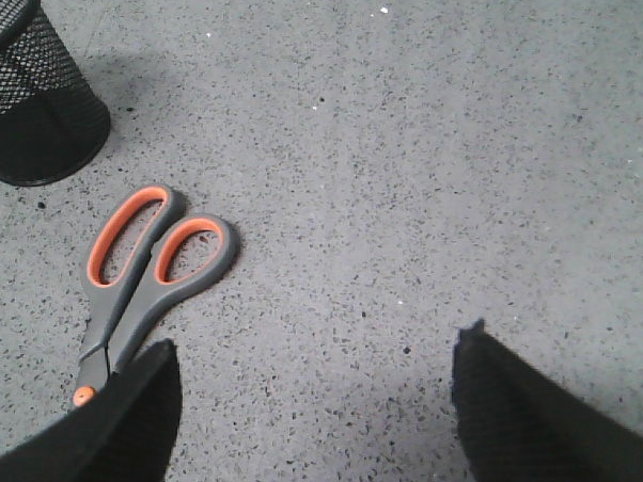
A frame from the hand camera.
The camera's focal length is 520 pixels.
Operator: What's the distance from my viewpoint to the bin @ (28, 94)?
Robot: 27.8 cm
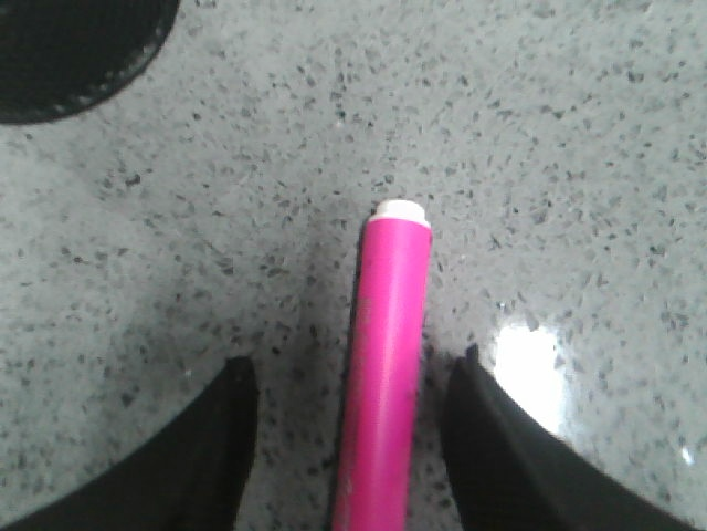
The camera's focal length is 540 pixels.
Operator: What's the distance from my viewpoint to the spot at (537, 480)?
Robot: 7.2 cm
